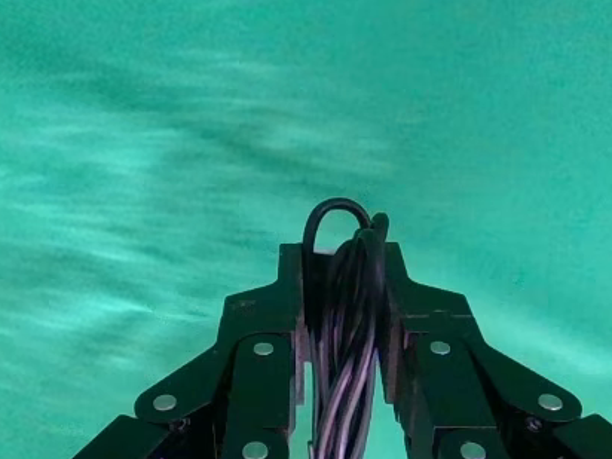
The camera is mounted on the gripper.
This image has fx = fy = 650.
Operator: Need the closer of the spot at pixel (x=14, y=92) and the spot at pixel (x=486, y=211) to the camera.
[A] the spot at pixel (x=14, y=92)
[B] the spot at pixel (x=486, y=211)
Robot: A
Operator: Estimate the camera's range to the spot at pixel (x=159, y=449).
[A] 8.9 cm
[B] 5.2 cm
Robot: A
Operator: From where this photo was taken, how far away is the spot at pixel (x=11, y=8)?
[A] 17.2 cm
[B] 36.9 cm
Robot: A
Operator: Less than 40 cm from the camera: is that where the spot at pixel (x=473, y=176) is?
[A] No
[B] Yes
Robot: B
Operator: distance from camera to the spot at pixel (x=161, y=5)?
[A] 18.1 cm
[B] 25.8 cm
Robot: A
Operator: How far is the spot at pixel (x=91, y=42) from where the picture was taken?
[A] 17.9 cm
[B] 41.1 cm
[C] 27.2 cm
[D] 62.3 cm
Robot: A
